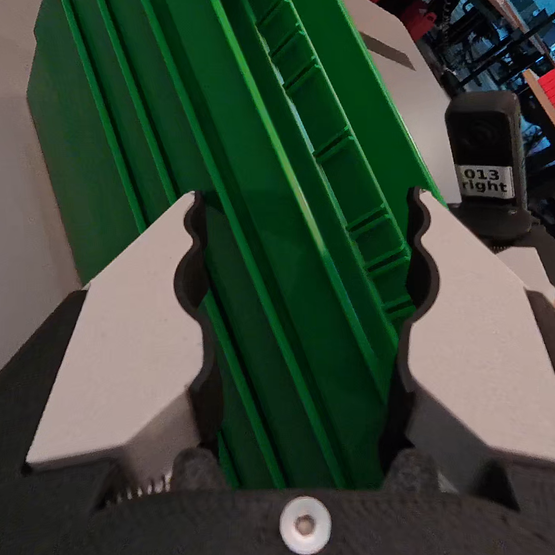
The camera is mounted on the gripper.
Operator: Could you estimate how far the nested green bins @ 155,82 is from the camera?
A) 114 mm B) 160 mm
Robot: B
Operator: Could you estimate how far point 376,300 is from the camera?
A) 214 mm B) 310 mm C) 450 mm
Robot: A
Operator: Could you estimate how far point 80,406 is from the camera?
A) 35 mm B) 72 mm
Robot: B
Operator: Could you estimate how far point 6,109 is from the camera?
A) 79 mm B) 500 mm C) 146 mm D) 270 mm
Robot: D
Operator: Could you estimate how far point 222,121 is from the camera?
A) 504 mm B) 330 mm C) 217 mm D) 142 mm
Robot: D
